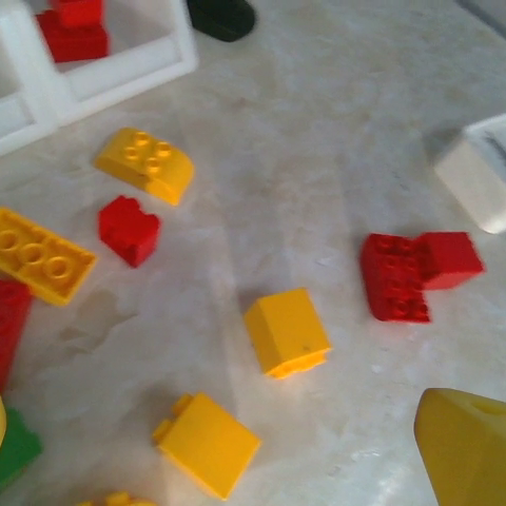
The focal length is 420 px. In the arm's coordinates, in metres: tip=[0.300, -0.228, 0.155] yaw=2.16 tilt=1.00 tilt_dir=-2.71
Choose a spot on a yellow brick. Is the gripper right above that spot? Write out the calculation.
Yellow brick: pixel (10, 242)
Going straight down, the gripper lands at: (144, 456)
Offset right in the image ~ -0.086 m
Offset up in the image ~ 0.105 m
Image right, in the arm's axes = (cos(yaw), sin(yaw)) = (cos(2.16), sin(2.16)) = (-0.556, 0.831)
Image up, in the arm's axes = (-sin(yaw), cos(yaw)) = (-0.831, -0.556)
Move = offset right * image right + offset up * image up = -0.086 * (-0.556, 0.831) + 0.105 * (-0.831, -0.556) = (-0.039, -0.130) m
New position = tip + move = (0.300, -0.228) + (-0.039, -0.130) = (0.261, -0.358) m
Distance to move = sqrt((-0.039)**2 + (-0.130)**2) = 0.136 m
Lined up (within 0.02 m)? 0.136 >= 0.02, so no
